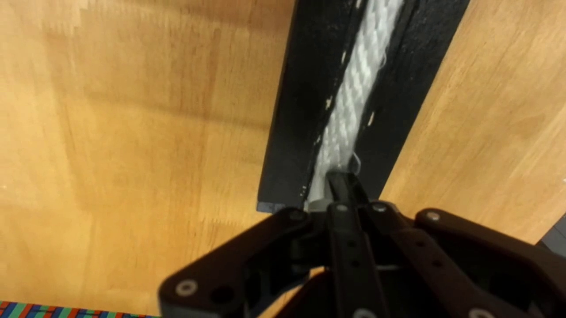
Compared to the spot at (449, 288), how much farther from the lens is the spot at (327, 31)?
55 mm

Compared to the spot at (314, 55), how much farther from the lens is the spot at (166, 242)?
141 mm

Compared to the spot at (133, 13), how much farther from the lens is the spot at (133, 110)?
31 mm

